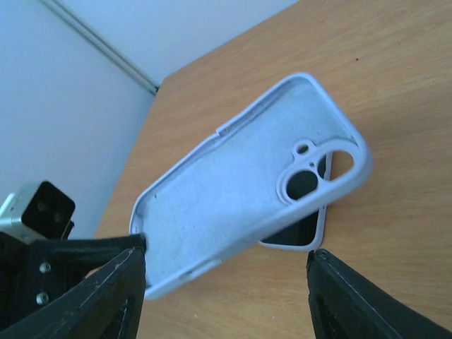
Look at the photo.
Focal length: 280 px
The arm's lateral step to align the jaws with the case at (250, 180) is 13 millimeters right.
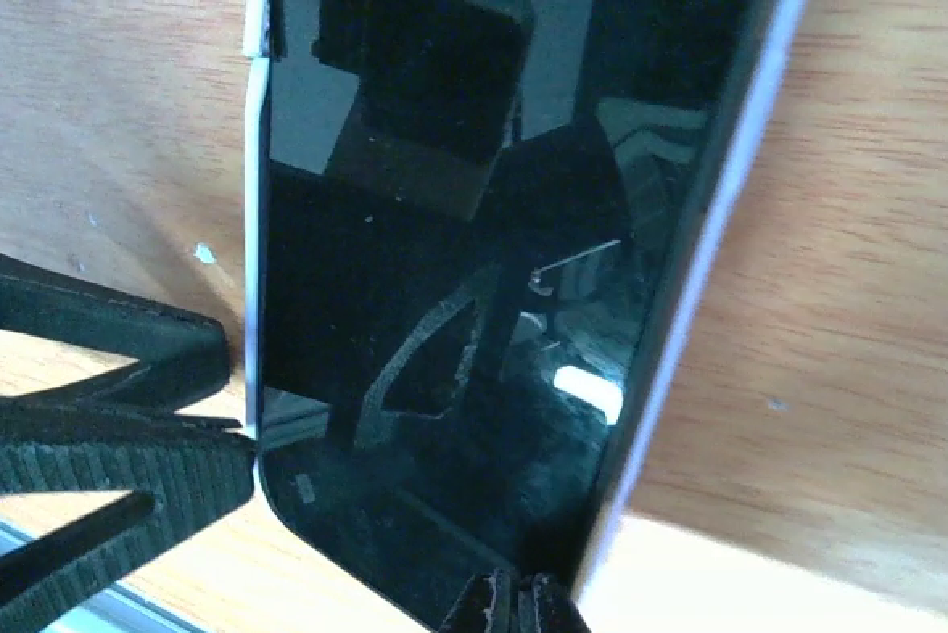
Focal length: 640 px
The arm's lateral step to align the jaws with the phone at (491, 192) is 3 millimeters left.
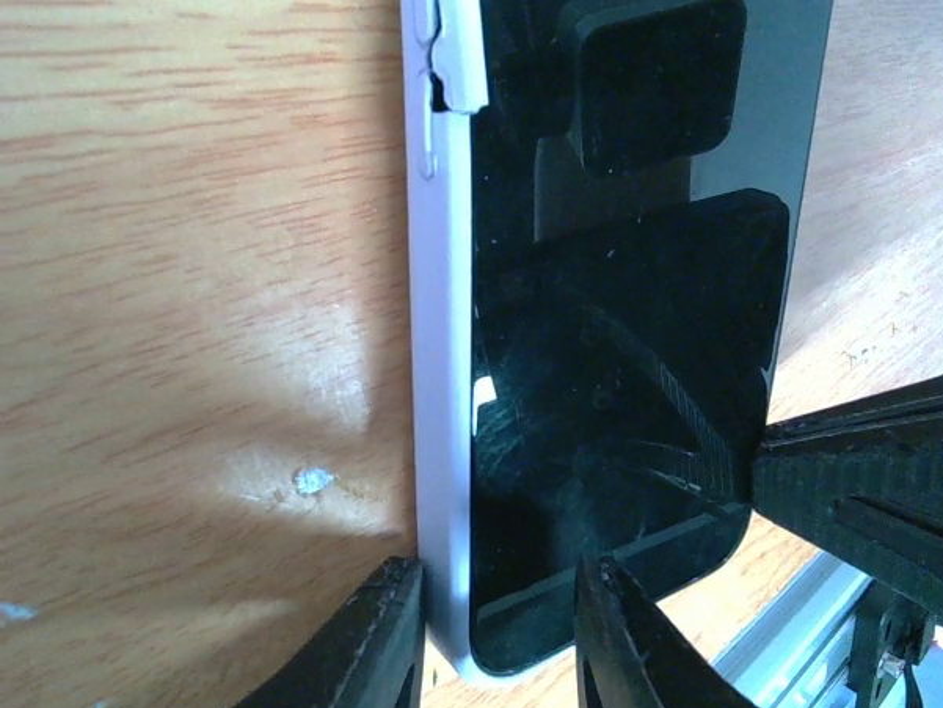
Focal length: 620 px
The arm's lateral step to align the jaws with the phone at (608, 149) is 14 millimeters right.
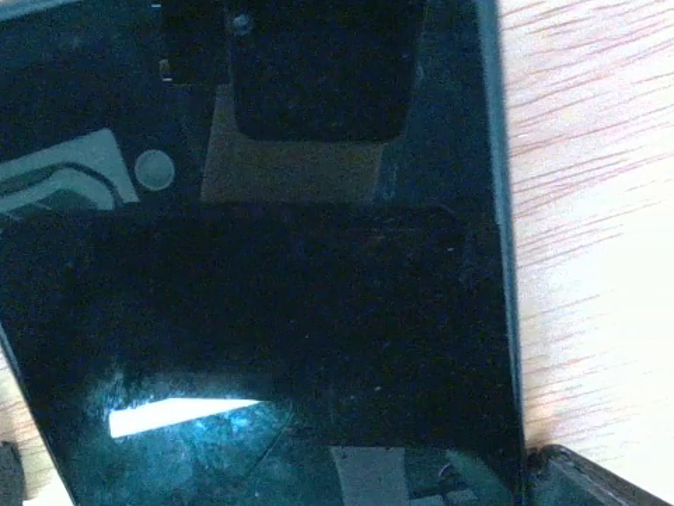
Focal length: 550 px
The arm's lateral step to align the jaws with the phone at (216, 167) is 7 millimeters left.
